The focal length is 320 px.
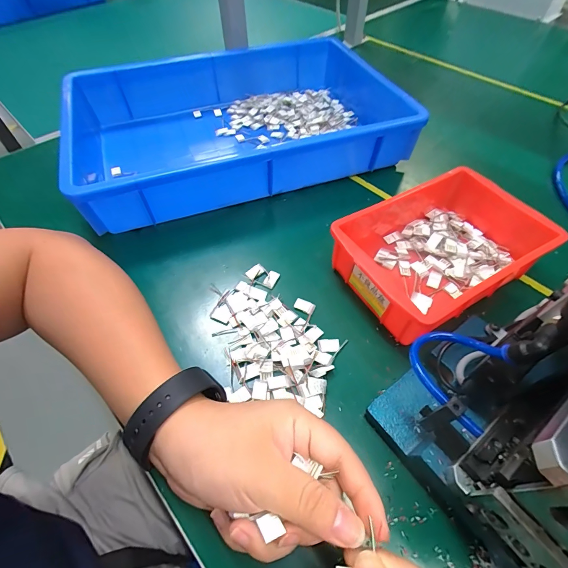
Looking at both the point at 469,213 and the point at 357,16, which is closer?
the point at 469,213

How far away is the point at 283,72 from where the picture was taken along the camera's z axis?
1.707 ft

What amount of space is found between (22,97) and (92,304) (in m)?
0.748

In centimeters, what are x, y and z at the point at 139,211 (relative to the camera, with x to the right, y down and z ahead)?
(-15.7, -7.9, 35.0)

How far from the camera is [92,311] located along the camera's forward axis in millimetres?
243

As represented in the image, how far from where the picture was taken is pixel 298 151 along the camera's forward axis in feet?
1.176

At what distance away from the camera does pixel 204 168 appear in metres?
0.331

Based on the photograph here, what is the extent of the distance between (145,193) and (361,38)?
2.033 ft

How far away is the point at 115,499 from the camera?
37.9 centimetres

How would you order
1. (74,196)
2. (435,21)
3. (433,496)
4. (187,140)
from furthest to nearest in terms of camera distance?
1. (435,21)
2. (187,140)
3. (74,196)
4. (433,496)

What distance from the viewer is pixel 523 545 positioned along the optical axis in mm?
177

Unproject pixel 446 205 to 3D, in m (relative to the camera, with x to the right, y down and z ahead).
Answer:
(0.196, -0.095, 0.386)

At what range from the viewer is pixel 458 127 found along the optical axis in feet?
1.657

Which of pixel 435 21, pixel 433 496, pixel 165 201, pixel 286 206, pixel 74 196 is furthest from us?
pixel 435 21

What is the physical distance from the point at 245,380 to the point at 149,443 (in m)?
0.095

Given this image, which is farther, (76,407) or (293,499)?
(76,407)

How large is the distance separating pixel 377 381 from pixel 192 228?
27.3 cm

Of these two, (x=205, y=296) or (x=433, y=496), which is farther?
(x=205, y=296)

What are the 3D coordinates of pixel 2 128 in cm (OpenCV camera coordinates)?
(-68.9, -37.9, 78.3)

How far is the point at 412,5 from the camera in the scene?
30.85 inches

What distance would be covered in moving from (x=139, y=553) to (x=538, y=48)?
4.169 ft

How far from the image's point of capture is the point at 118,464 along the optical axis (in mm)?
401

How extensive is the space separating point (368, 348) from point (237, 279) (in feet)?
0.495
